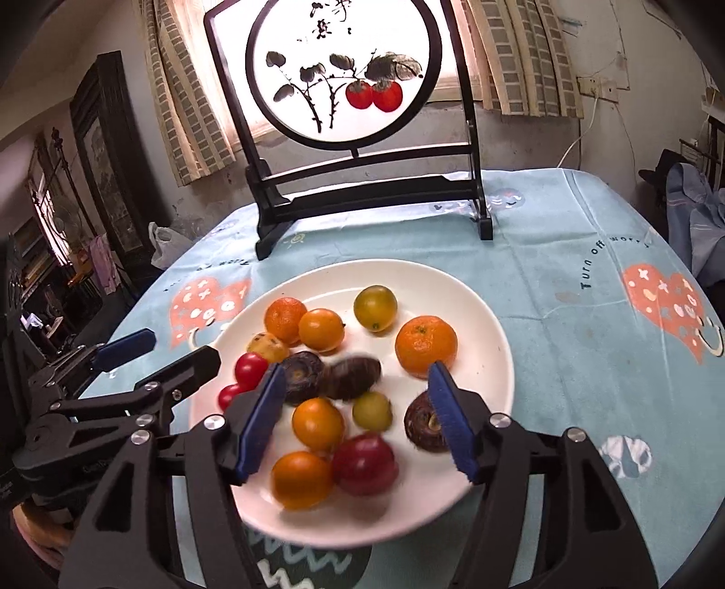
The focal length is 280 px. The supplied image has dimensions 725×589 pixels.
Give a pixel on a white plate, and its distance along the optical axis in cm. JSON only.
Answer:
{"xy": [480, 335], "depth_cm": 19.6}

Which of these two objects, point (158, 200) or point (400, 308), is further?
point (158, 200)

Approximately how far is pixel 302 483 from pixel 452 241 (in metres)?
0.31

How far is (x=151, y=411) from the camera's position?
79mm

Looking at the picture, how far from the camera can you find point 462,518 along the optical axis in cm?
12.0

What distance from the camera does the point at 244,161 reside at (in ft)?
3.46

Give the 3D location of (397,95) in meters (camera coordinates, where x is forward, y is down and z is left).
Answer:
(0.285, -0.254, -0.048)

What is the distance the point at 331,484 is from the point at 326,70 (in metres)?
0.45

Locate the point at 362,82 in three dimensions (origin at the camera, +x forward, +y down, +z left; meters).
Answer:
(0.287, -0.280, -0.004)

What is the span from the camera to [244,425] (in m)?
0.07

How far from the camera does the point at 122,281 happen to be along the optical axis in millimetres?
1426

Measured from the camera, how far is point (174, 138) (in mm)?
790

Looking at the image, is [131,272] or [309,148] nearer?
[309,148]

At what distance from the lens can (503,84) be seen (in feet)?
1.65

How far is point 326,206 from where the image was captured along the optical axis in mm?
433

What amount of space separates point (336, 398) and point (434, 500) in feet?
0.32

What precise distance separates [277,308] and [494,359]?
0.19 m

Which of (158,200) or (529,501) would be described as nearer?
(529,501)
